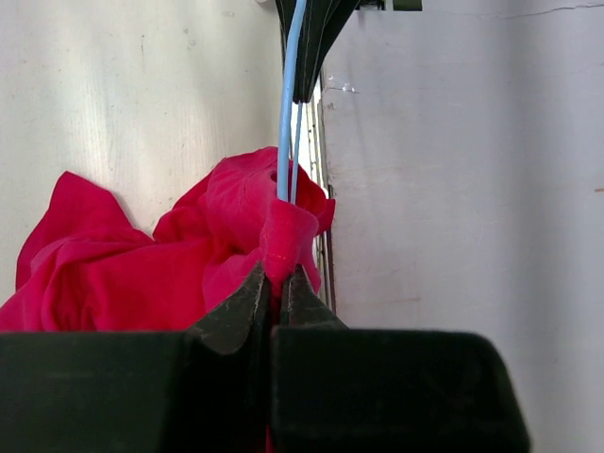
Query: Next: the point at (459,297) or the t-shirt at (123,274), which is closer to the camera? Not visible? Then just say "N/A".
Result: t-shirt at (123,274)
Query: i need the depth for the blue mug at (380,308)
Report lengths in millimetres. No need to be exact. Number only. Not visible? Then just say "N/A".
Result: N/A
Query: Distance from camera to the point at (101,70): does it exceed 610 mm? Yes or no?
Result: No.
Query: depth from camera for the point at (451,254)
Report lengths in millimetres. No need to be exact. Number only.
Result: 437
